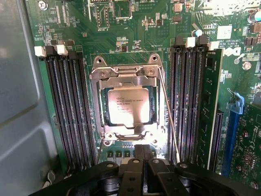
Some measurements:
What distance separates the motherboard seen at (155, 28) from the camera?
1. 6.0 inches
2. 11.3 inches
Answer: 1.
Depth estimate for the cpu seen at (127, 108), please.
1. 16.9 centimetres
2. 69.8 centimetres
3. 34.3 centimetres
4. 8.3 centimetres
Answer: 1.
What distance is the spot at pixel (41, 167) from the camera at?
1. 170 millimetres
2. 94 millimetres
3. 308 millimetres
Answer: 1.
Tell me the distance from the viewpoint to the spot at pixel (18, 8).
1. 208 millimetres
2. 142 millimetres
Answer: 2.
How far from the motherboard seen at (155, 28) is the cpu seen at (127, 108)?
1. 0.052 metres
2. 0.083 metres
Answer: 2.
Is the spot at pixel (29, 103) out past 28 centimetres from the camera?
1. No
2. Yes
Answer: 1.
